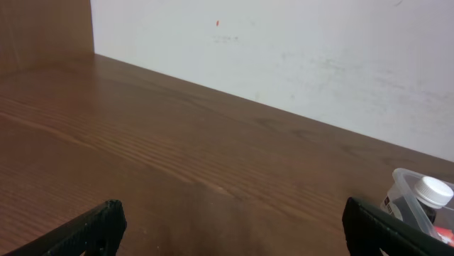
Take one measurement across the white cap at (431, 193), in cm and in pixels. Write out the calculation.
Real size ≈ 3.1 cm
Opposite edges: (426, 204), (439, 180)
Size in pixels = sqrt((439 - 426)^2 + (204 - 180)^2) = 27 px
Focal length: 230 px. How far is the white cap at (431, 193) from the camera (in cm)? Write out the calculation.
Depth = focal length * real size / size in pixels = 230 * 3.1 / 27 = 26.4 cm
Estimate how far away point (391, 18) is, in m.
0.469
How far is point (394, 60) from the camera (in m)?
0.503
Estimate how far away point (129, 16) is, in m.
0.606
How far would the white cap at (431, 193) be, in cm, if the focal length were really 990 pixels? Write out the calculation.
Depth = focal length * real size / size in pixels = 990 * 3.1 / 27 = 113.7 cm
